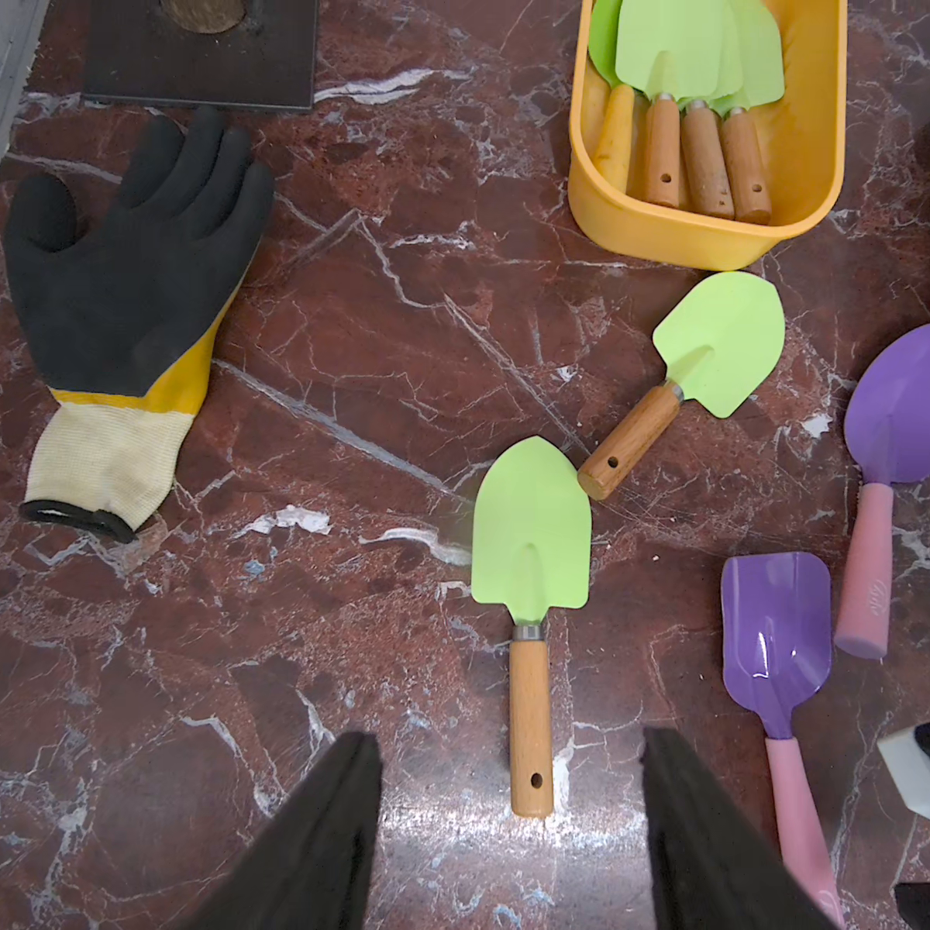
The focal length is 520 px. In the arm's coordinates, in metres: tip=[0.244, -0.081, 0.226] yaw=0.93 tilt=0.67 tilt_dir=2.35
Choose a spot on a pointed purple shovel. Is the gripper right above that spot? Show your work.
Pointed purple shovel: pixel (900, 411)
Going straight down, the gripper lands at: (466, 628)
Gap right in the picture ≈ 0.291 m
Gap up in the picture ≈ 0.127 m
Picture right, in the arm's axes = (cos(yaw), sin(yaw)) = (cos(0.93), sin(0.93)) = (0.598, 0.802)
Picture up, in the arm's axes = (-sin(yaw), cos(yaw)) = (-0.802, 0.598)
Move = gap right × picture right + gap up × picture up = 0.291 × (0.598, 0.802) + 0.127 × (-0.802, 0.598) = (0.072, 0.309) m
Target = tip + move = (0.244, -0.081) + (0.072, 0.309) = (0.316, 0.228) m
Length of the move = √(0.072² + 0.309²) = 0.317 m
Lined up (within 0.02 m)? 0.317 ≥ 0.02, so no
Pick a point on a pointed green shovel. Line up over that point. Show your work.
Pointed green shovel: pixel (532, 547)
Going straight down, the gripper lands at: (466, 628)
Gap right in the picture ≈ 0.040 m
Gap up in the picture ≈ 0.043 m
Picture right, in the arm's axes = (cos(yaw), sin(yaw)) = (cos(0.93), sin(0.93)) = (0.598, 0.802)
Picture up, in the arm's axes = (-sin(yaw), cos(yaw)) = (-0.802, 0.598)
Move = gap right × picture right + gap up × picture up = 0.040 × (0.598, 0.802) + 0.043 × (-0.802, 0.598) = (-0.011, 0.058) m
Target = tip + move = (0.244, -0.081) + (-0.011, 0.058) = (0.233, -0.023) m
Length of the move = √((-0.011)² + 0.058²) = 0.059 m
Lined up already (within 0.02 m)? 0.059 ≥ 0.02, so no
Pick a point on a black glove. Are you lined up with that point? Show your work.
Black glove: pixel (130, 266)
Going straight down, the gripper lands at: (466, 628)
Gap right in the picture ≈ -0.186 m
Gap up in the picture ≈ 0.187 m
Picture right, in the arm's axes = (cos(yaw), sin(yaw)) = (cos(0.93), sin(0.93)) = (0.598, 0.802)
Picture up, in the arm's axes = (-sin(yaw), cos(yaw)) = (-0.802, 0.598)
Move = gap right × picture right + gap up × picture up = -0.186 × (0.598, 0.802) + 0.187 × (-0.802, 0.598) = (-0.261, -0.037) m
Target = tip + move = (0.244, -0.081) + (-0.261, -0.037) = (-0.017, -0.118) m
Length of the move = √((-0.261)² + (-0.037)²) = 0.264 m
Lined up (within 0.02 m)? 0.264 ≥ 0.02, so no
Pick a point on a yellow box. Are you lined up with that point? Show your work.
Yellow box: pixel (694, 241)
Going straight down, the gripper lands at: (466, 628)
Gap right in the picture ≈ 0.133 m
Gap up in the picture ≈ 0.211 m
Picture right, in the arm's axes = (cos(yaw), sin(yaw)) = (cos(0.93), sin(0.93)) = (0.598, 0.802)
Picture up, in the arm's axes = (-sin(yaw), cos(yaw)) = (-0.802, 0.598)
Move = gap right × picture right + gap up × picture up = 0.133 × (0.598, 0.802) + 0.211 × (-0.802, 0.598) = (-0.090, 0.233) m
Target = tip + move = (0.244, -0.081) + (-0.090, 0.233) = (0.154, 0.152) m
Length of the move = √((-0.090)² + 0.233²) = 0.250 m
Lined up (within 0.02 m)? 0.250 ≥ 0.02, so no
